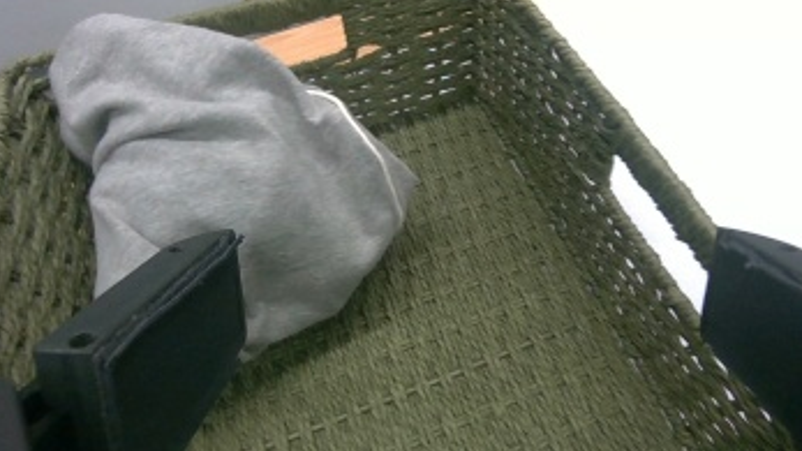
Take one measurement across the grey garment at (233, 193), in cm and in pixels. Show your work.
Real size ≈ 16.4 cm
Edge pixels: (61, 117), (378, 258)
Size in pixels = √((378 - 61)² + (258 - 117)²) = 347 px
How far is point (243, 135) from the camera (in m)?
0.217
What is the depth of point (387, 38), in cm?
30.9
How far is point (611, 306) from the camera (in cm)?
26.9
